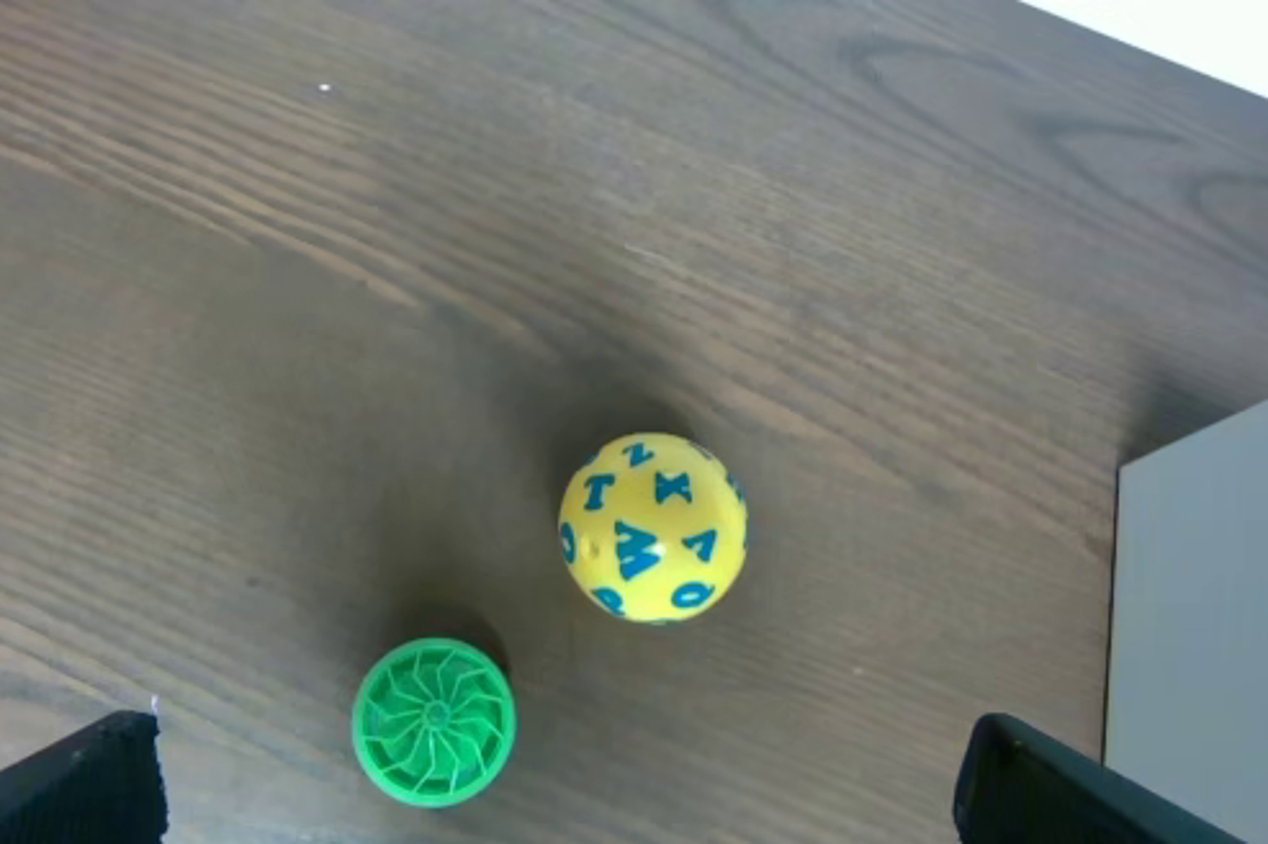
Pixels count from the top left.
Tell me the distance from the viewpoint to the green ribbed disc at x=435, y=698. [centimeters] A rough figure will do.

26 centimeters.

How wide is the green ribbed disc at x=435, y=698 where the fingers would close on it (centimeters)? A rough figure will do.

5 centimeters or so.

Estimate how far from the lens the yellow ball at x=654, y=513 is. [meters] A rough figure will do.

About 0.26 meters.

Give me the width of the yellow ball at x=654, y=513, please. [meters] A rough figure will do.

About 0.06 meters, judging by the image.

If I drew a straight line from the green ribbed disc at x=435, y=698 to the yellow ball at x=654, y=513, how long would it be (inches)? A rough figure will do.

About 4 inches, straight-line.

